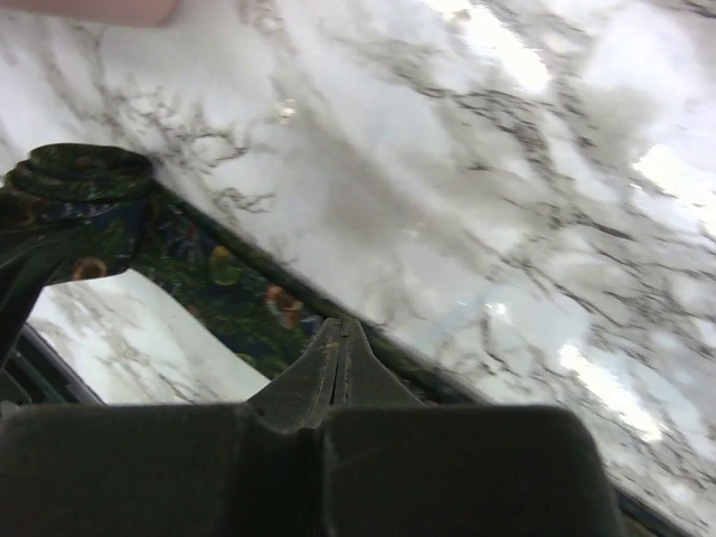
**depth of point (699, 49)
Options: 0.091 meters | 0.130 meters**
0.130 meters

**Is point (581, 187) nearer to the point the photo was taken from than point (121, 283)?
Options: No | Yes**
Yes

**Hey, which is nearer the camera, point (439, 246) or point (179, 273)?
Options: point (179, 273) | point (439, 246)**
point (439, 246)

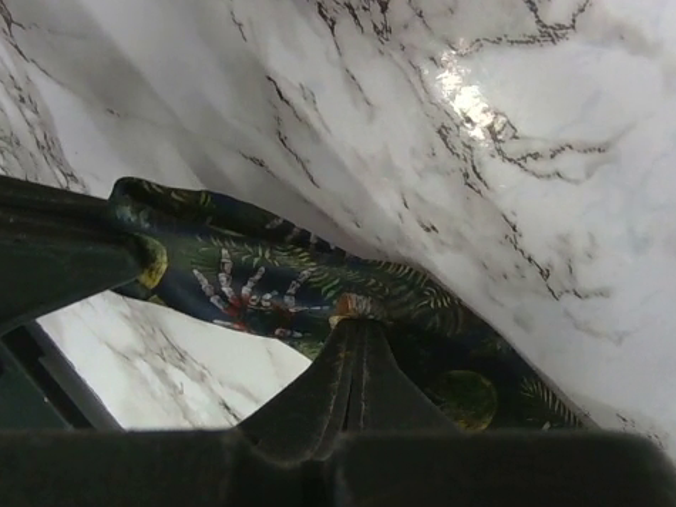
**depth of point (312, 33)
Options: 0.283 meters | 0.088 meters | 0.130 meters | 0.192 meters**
0.130 meters

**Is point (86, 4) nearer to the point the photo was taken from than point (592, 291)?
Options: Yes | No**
No

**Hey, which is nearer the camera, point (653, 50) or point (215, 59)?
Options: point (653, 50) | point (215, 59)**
point (653, 50)

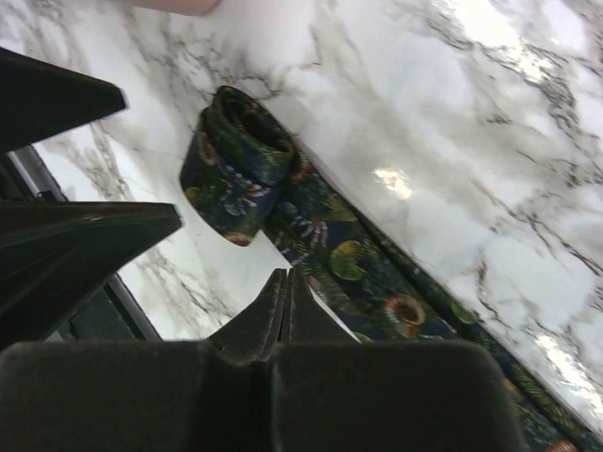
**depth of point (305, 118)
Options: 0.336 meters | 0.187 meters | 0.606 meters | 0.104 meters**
0.187 meters

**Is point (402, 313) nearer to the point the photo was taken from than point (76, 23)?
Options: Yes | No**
Yes

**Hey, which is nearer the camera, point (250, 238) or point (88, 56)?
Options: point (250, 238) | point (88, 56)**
point (250, 238)

